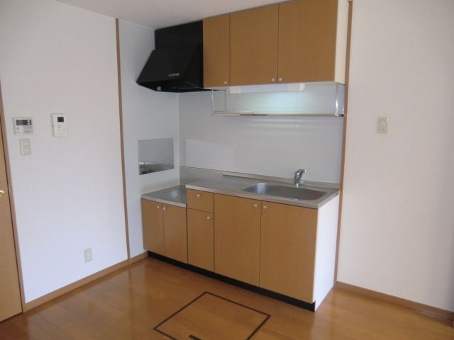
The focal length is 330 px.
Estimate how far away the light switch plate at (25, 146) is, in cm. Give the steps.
Endpoints: (24, 138), (26, 155)
Physical span ≈ 13.0 cm
Span in the image = √((26 − 24)² + (155 − 138)²) = 17 px
Depth = focal length × physical span ÷ span in the image = 330 × 13.0 ÷ 17 = 252.4 cm
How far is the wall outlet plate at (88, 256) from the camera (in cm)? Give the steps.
Endpoints: (87, 248), (88, 262)
Physical span ≈ 12.7 cm
Span in the image = √((88 − 87)² + (262 − 248)²) = 14 px
Depth = focal length × physical span ÷ span in the image = 330 × 12.7 ÷ 14 = 299.4 cm
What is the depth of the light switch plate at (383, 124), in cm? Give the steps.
Endpoints: (382, 116), (382, 133)
Physical span ≈ 13.2 cm
Span in the image = 133 − 116 = 17 px
Depth = focal length × physical span ÷ span in the image = 330 × 13.2 ÷ 17 = 256.2 cm
